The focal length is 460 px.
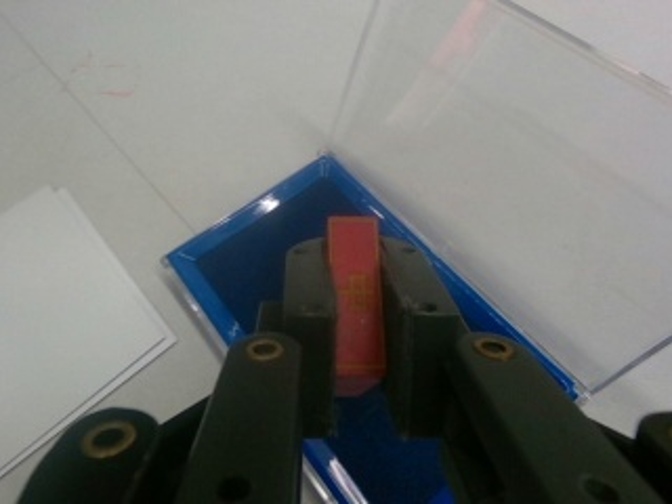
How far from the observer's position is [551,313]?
0.596ft

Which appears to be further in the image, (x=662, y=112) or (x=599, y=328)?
(x=662, y=112)

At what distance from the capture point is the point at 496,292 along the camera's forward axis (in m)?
0.186

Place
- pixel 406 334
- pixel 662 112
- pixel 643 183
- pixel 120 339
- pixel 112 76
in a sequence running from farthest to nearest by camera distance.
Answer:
1. pixel 112 76
2. pixel 662 112
3. pixel 643 183
4. pixel 120 339
5. pixel 406 334

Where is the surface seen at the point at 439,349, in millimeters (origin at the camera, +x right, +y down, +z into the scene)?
(17, 16, 76)

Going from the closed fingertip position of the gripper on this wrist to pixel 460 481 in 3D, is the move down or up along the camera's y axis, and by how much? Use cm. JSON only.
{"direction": "down", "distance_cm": 2.8}

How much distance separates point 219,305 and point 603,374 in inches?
5.61

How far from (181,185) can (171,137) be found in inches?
1.32

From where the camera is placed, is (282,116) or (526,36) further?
(526,36)

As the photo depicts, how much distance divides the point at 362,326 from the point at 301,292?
15mm

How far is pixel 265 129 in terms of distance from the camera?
0.233 metres

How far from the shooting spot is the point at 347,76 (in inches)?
9.89

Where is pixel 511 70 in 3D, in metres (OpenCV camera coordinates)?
(0.094, -0.097, 0.249)

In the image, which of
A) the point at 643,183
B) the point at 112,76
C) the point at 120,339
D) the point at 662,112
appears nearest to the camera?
the point at 120,339

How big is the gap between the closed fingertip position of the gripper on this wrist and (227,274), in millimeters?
76

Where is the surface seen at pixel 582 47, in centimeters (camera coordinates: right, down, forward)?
(13.6, -11.3, 25.9)

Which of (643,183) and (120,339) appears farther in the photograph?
(643,183)

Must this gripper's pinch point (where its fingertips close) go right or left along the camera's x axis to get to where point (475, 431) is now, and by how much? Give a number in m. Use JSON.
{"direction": "right", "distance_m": 0.016}

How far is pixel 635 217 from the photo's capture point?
0.665 feet

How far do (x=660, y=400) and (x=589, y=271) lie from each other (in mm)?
51

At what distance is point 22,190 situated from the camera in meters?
0.216

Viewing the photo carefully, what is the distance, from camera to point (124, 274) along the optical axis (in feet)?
0.629

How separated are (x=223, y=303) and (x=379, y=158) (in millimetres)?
104

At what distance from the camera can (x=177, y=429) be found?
0.063 meters

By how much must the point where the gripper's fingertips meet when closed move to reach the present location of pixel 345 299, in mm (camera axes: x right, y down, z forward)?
(0, 3, -20)

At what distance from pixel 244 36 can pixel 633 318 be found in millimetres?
246

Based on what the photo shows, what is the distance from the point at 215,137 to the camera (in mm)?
231
